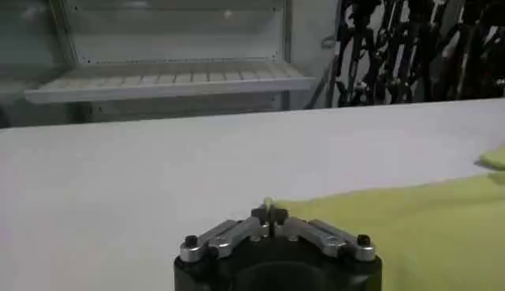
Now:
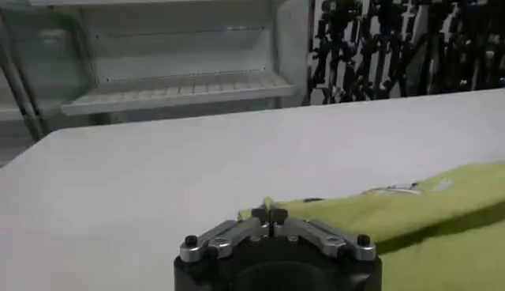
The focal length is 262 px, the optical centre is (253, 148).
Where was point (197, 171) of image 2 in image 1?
[209, 221]
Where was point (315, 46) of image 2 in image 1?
[332, 33]
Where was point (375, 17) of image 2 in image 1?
[406, 2]
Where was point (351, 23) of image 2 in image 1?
[381, 6]
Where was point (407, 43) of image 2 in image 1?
[435, 34]
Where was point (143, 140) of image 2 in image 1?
[120, 153]
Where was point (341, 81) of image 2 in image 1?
[362, 74]
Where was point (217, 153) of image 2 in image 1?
[238, 184]
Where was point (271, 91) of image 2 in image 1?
[282, 83]
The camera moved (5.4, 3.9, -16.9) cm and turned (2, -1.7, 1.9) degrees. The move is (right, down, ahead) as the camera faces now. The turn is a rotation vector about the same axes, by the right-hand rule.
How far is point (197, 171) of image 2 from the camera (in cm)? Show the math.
In image 1: (209, 221)
Lens distortion: small
Corrected for the turn = (209, 221) rotated by (-2, 1.7, -1.9) degrees = (219, 232)
Disparity in y = 232 − 171 = 61 px
Pixels from centre = 232 − 148 = 84 px
Depth = (focal length × move down − pixels from centre × move ahead) / disparity = (262 × 3.9 − 84 × (-16.9)) / 61 = (1021.8 − (-1419.6)) / 61 = 2441.4 / 61 = 40.0 cm
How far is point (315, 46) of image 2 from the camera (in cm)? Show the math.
In image 1: (332, 33)
Lens distortion: small
Corrected for the turn = (332, 33) rotated by (-2, 1.7, -1.9) degrees = (336, 40)
Disparity in x = 336 − 315 = 21 px
Pixels from centre = 336 − 253 = 83 px
Depth = (focal length × move right − pixels from centre × move ahead) / disparity = (262 × 5.4 − 83 × (-16.9)) / 21 = (1414.8 − (-1402.7)) / 21 = 2817.5 / 21 = 134.2 cm
